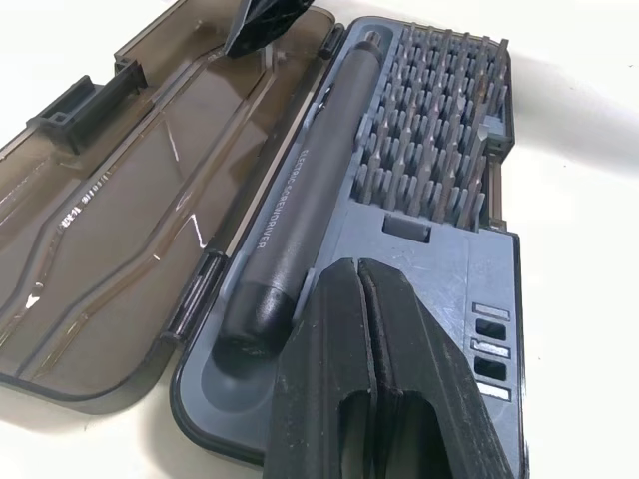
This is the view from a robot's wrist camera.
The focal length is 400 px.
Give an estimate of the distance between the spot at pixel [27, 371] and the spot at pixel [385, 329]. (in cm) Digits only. 9.2
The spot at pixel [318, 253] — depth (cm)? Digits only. 10.7
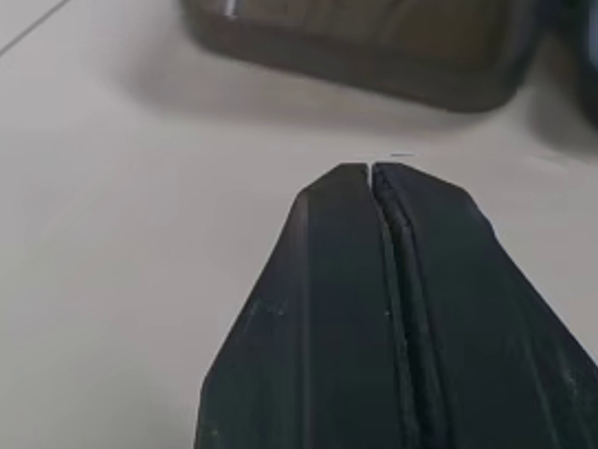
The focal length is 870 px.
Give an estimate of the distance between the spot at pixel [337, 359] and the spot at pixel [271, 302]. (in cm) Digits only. 0.9
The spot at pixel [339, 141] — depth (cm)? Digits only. 18.9
